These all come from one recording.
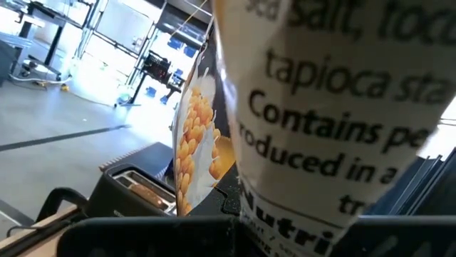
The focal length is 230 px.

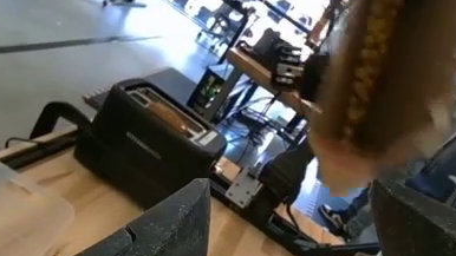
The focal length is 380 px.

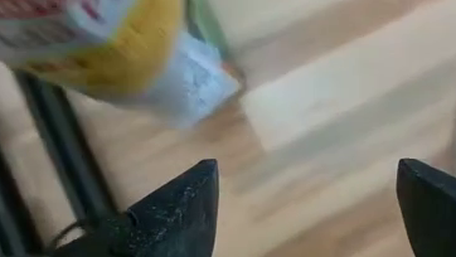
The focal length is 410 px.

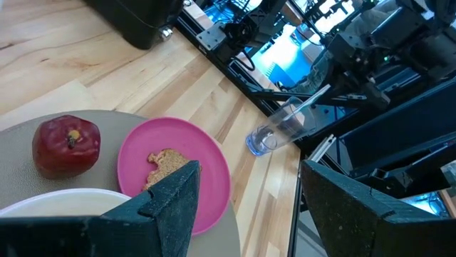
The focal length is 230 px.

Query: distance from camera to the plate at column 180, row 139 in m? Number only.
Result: 0.42
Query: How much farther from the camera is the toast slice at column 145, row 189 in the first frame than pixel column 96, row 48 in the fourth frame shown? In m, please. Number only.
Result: 0.11
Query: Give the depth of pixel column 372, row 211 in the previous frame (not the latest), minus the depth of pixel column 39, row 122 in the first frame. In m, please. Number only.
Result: -2.22
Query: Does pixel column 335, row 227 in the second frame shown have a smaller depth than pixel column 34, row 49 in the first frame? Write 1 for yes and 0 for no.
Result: 1
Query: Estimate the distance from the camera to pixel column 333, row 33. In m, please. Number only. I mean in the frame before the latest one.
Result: 0.29
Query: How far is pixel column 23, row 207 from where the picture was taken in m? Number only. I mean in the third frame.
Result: 0.29
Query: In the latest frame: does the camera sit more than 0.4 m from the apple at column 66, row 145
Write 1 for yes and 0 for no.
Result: 0
